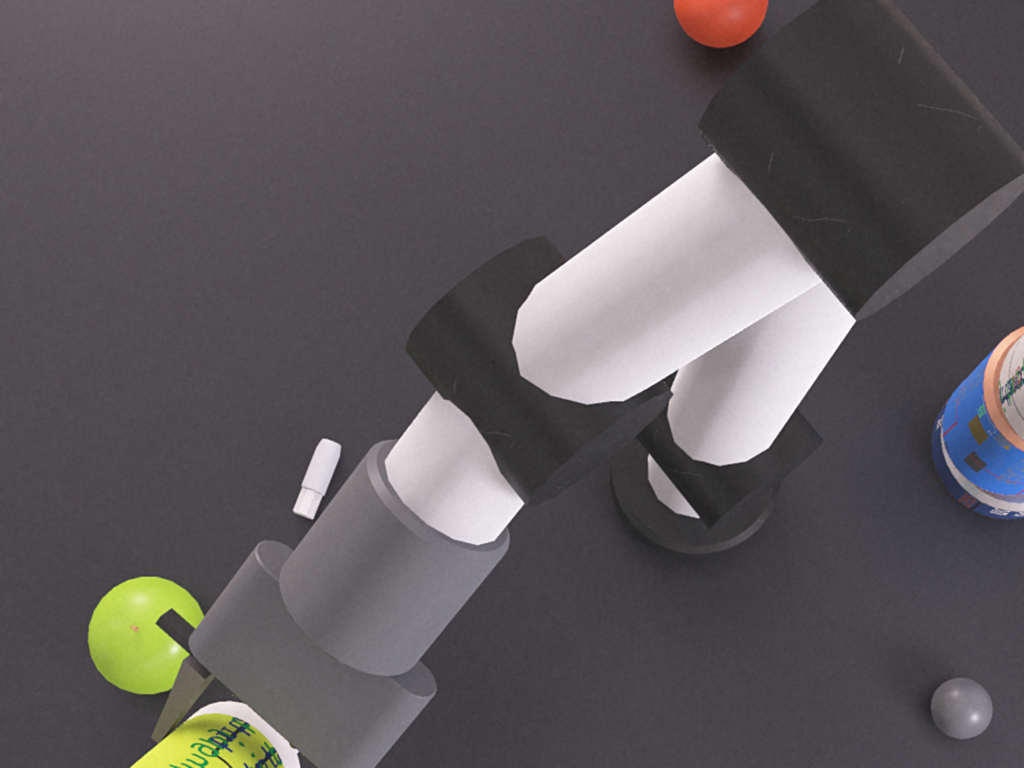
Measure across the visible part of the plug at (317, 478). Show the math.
Real span ≈ 4.6 cm
Opposite edges: (303, 515), (332, 441)
Span in the image = √((332 − 303)² + (515 − 441)²) = 79 px
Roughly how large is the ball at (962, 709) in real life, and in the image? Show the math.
Real span ≈ 3.3 cm
Opposite edges: (940, 687), (983, 730)
Span in the image = √((983 − 940)² + (730 − 687)²) = 61 px
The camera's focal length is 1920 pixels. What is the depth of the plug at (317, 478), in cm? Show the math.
Distance = focal length × real span ÷ span in the image = 1920 × 4.6 ÷ 79 = 111.8 cm
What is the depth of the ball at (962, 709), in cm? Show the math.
Distance = focal length × real span ÷ span in the image = 1920 × 3.3 ÷ 61 = 103.9 cm
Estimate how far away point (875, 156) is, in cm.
57.9
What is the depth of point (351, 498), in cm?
78.0
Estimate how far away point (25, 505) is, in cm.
112.4
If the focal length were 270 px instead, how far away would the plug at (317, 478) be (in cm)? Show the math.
Distance = focal length × real span ÷ span in the image = 270 × 4.6 ÷ 79 = 15.7 cm
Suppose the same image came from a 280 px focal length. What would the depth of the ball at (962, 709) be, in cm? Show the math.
Distance = focal length × real span ÷ span in the image = 280 × 3.3 ÷ 61 = 15.1 cm
